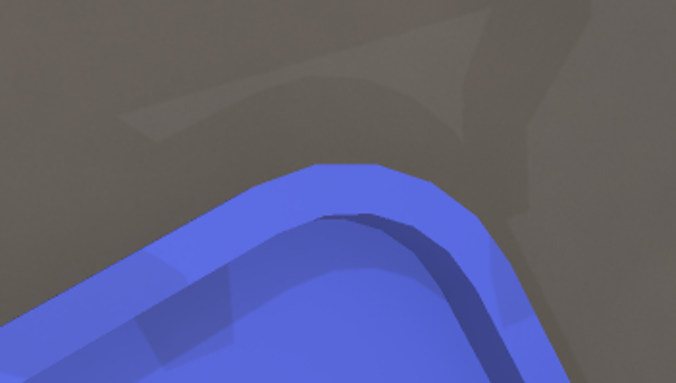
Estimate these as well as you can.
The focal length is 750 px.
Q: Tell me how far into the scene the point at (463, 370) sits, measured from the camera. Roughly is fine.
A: 13 cm
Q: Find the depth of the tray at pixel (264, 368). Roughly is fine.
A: 12 cm
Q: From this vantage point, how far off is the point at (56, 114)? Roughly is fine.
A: 12 cm
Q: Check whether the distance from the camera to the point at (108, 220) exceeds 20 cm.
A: no
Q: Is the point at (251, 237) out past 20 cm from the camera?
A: no
